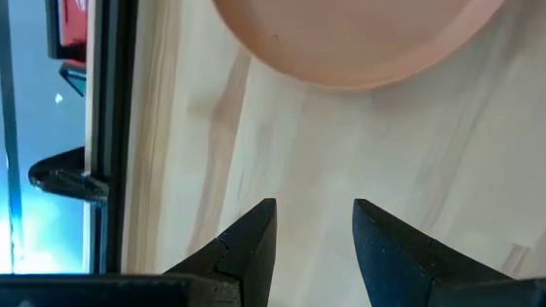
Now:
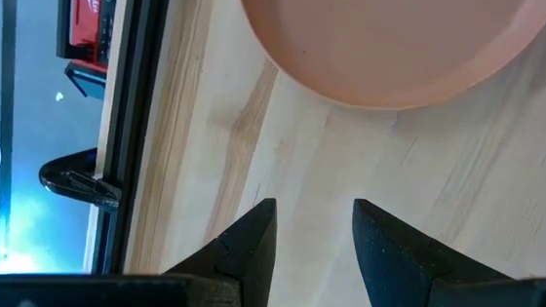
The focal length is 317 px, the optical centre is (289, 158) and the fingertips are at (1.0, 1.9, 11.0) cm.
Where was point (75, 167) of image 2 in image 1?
[64, 165]
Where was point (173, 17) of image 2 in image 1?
[144, 11]
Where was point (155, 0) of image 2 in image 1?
out of view
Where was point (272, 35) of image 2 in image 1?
[242, 23]
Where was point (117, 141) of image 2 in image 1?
[101, 137]
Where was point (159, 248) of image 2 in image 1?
[152, 242]
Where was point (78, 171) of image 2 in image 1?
[67, 169]
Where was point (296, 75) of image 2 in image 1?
[270, 60]
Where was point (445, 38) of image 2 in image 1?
[412, 13]
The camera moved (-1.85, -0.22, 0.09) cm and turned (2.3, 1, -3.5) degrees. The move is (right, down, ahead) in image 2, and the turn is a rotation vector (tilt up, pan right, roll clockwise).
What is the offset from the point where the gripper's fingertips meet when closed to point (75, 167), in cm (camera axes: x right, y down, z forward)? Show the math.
In image 1: (64, 165)
Lens distortion: small
Corrected for the turn = (64, 165) rotated by (-2.3, -1, 3.5) degrees = (55, 164)
Shift in x = 55 − 75 = -20 px
Pixels from centre = 55 − 289 = -234 px
Depth = (focal length × move right − pixels from centre × move ahead) / shift = (317 × (-1.85) − (-234) × 0.09) / (-20) = (-586.45 − (-21.06)) / (-20) = -565.39 / (-20) = 28.3 cm
Right of the camera ≈ -19.4 cm
Down from the camera ≈ 0.8 cm
From the fingertips = (right, down, depth) − fingertips = (-19.4, 0.8, 28.3) − (1.0, 1.9, 11.0) = (-20.4, -1.1, 17.3) cm
Would closing now pinch that exact spot? no
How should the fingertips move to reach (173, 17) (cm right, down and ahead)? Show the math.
In image 1: (144, 11)
Lens distortion: small
Corrected for the turn = (144, 11) rotated by (-2.3, -1, 3.5) degrees = (149, 17)
Shift in x = 149 − 173 = -24 px
Pixels from centre = 149 − 289 = -140 px
Depth = (focal length × move right − pixels from centre × move ahead) / shift = (317 × (-1.85) − (-140) × 0.09) / (-24) = (-586.45 − (-12.6)) / (-24) = -573.85 / (-24) = 23.9 cm
Right of the camera ≈ -8.9 cm
Down from the camera ≈ -10.8 cm
From the fingertips = (right, down, depth) − fingertips = (-8.9, -10.8, 23.9) − (1.0, 1.9, 11.0) = (-9.9, -12.7, 12.9) cm
Would closing now pinch that exact spot? no
